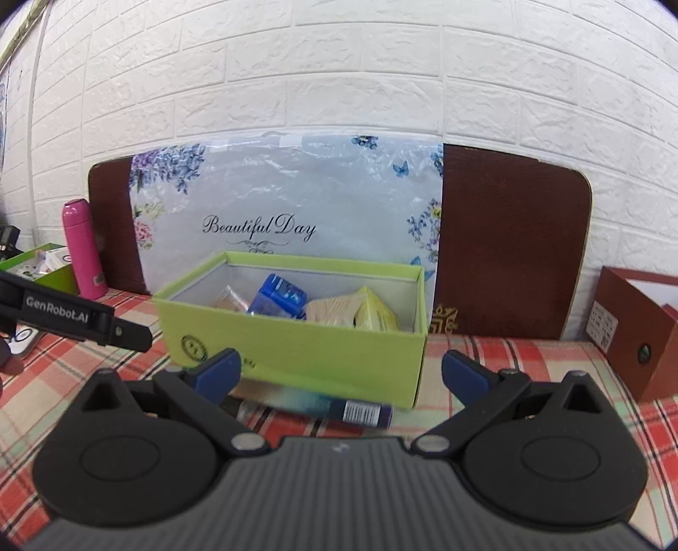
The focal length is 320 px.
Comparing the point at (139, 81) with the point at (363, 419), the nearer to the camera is the point at (363, 419).
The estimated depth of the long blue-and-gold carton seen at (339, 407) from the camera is 24.0 cm.
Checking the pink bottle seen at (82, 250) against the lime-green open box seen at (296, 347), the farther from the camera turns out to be the pink bottle.
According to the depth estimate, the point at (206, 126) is 39.9 cm from the camera.
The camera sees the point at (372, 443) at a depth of 5.7 cm.
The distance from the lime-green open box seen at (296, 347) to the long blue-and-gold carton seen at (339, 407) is 6.3 cm.
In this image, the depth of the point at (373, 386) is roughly 26.5 cm.
